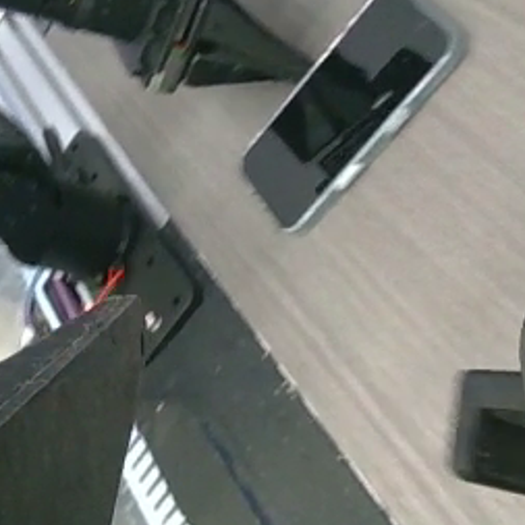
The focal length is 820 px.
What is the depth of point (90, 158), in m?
0.602
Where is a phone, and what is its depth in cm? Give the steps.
Location: (403, 46)
Opposite edges: (265, 201), (435, 7)
Span in pixels = sqrt((435 - 265)^2 + (201 - 7)^2) = 258 px
Physical span ≈ 14.9 cm
Distance = focal length * physical span / span in pixels = 820 * 14.9 / 258 = 47.4 cm
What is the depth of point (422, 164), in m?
0.436
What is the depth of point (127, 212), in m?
0.544
